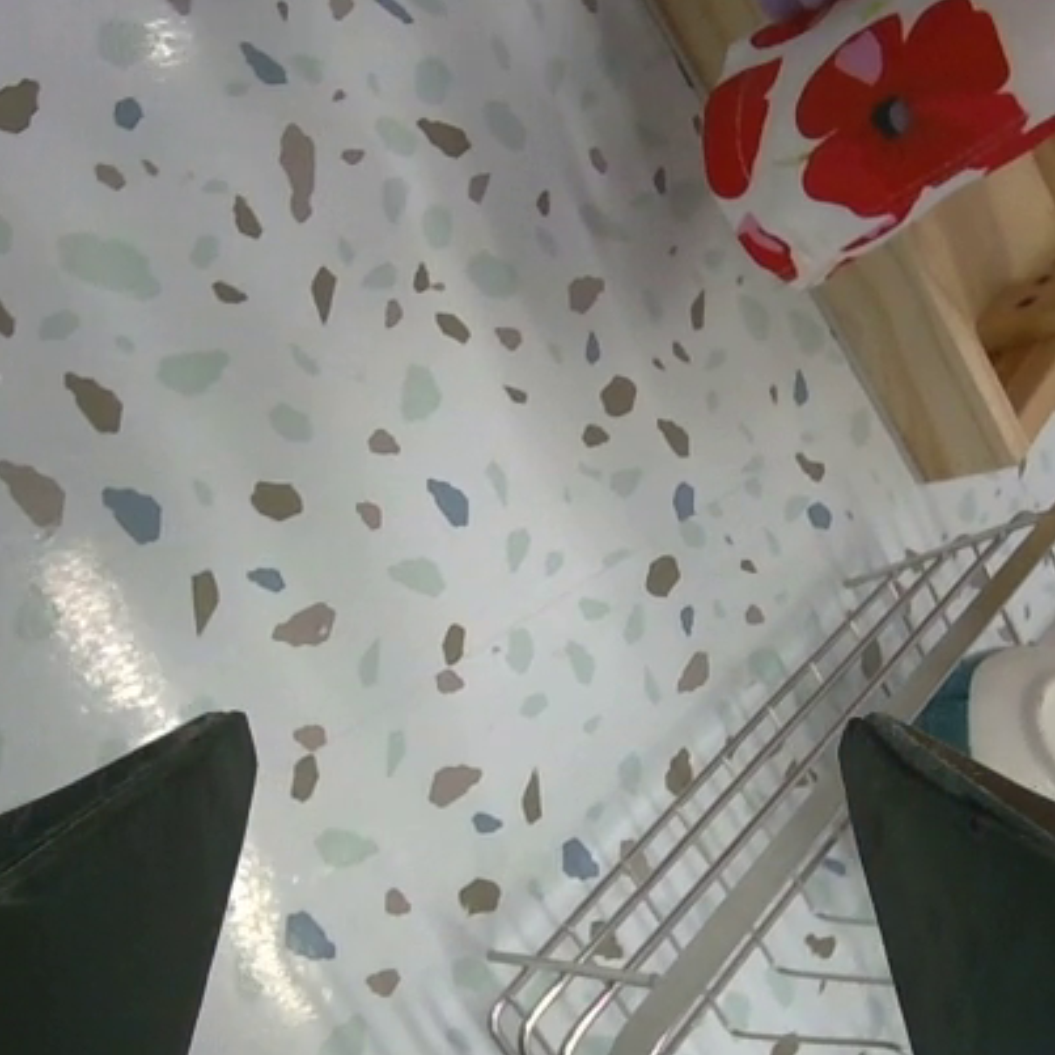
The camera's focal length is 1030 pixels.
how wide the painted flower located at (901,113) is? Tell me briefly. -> 0.054 m wide.
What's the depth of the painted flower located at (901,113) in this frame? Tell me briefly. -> About 0.261 m from the camera.
